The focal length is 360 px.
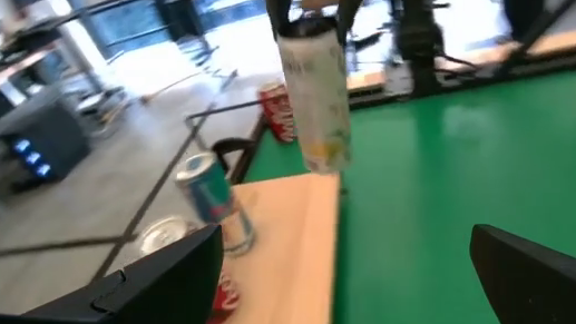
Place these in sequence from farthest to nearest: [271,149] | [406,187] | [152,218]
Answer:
1. [152,218]
2. [271,149]
3. [406,187]

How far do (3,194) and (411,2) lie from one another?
13.123 feet

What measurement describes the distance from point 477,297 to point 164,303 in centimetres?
37.9

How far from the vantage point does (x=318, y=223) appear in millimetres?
474

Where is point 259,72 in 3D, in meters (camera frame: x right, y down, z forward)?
(-0.307, -0.969, 4.027)

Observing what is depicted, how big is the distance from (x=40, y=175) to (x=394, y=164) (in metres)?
3.55

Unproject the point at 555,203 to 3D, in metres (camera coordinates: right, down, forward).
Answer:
(0.335, 0.051, 0.423)

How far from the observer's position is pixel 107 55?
4529mm

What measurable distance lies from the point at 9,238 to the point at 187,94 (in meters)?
2.25

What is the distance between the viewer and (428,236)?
44.7 centimetres

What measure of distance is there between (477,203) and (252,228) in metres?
0.31

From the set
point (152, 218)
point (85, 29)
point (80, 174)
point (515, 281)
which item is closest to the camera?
point (515, 281)

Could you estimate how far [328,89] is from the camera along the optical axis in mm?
332

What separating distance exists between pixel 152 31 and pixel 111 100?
36.73 inches

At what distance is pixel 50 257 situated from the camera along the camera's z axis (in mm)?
2235

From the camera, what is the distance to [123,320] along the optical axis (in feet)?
0.20

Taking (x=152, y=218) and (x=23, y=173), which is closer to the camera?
(x=152, y=218)

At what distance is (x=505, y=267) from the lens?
85mm

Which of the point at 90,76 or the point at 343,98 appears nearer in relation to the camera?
the point at 343,98

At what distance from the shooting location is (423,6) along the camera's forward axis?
2.124 ft

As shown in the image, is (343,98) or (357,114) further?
(357,114)

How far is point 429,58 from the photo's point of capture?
2.371 feet

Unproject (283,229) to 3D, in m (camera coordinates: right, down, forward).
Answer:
(-0.005, 0.092, 0.488)
